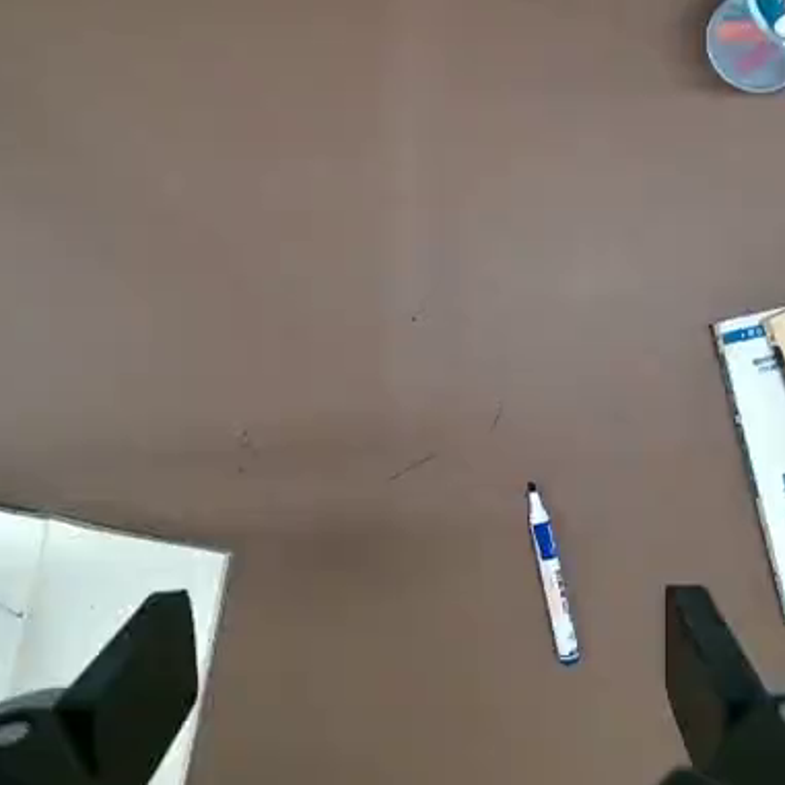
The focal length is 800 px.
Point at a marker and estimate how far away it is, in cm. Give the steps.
Location: (553, 573)
Edge pixels: (532, 484), (570, 663)
Apparent size = sqrt((570 - 532)**2 + (663 - 484)**2) = 183 px
True size ~ 13.6 cm
Distance from the camera = focal length * true size / apparent size = 800 * 13.6 / 183 = 59.5 cm
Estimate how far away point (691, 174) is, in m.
0.62
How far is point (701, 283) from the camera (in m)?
0.62
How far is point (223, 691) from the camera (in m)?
0.60
